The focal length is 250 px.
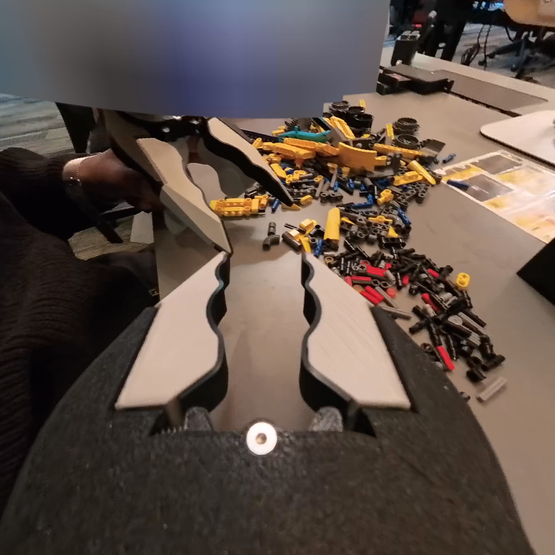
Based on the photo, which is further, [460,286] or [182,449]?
[460,286]

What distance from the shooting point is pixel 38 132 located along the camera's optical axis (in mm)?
2388

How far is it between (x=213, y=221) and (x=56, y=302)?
126mm

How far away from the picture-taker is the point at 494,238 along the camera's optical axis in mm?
250

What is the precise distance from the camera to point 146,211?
0.262m

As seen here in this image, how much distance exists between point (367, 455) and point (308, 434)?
0.012 metres

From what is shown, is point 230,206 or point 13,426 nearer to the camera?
point 13,426

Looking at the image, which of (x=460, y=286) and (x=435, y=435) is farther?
(x=460, y=286)

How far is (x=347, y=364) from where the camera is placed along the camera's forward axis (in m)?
0.073

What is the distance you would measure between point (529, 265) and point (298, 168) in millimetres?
256

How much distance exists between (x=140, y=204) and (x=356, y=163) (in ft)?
0.842

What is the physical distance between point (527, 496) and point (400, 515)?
155 millimetres

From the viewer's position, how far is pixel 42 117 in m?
2.660

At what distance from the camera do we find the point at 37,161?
0.893 ft

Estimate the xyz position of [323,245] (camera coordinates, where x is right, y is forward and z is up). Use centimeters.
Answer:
(4.5, 24.5, 3.2)

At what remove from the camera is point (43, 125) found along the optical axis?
251.1cm

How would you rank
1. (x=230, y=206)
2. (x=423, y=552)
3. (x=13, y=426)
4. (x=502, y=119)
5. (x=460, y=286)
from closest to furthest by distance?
(x=423, y=552) < (x=13, y=426) < (x=460, y=286) < (x=230, y=206) < (x=502, y=119)

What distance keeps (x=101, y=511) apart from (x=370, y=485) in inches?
1.84

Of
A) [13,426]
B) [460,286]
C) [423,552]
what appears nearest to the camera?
[423,552]

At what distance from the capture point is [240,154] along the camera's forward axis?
0.738 feet

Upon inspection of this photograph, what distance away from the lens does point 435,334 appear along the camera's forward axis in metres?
0.183

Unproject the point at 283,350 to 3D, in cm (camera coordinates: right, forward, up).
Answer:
(0.4, 18.3, -5.2)

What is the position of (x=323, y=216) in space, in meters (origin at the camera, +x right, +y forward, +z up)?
(0.050, 0.280, 0.068)
